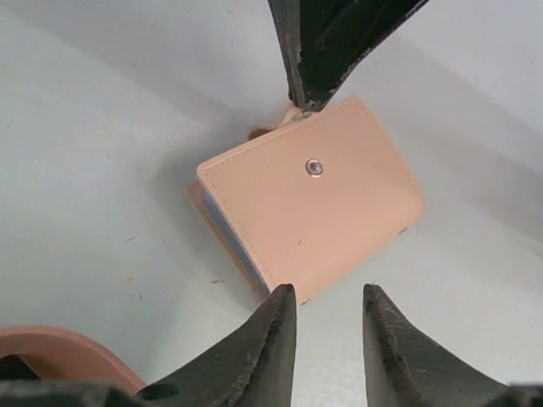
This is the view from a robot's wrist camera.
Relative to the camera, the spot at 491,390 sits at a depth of 6.6 centimeters.
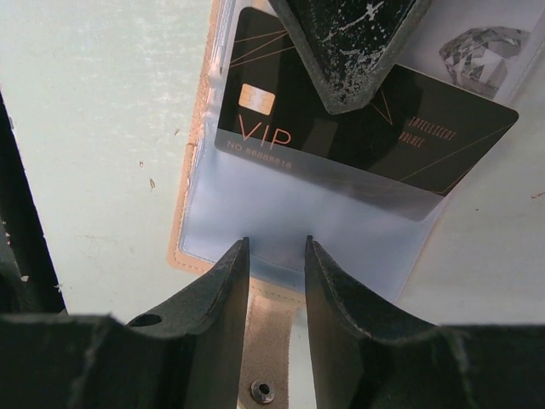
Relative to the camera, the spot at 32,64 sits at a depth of 13.8 centimeters.
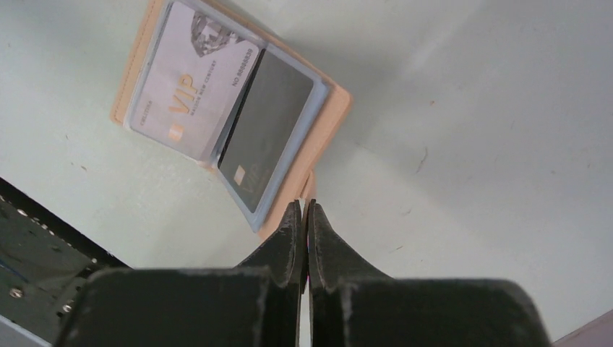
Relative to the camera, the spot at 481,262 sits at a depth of 24.3 centimeters.
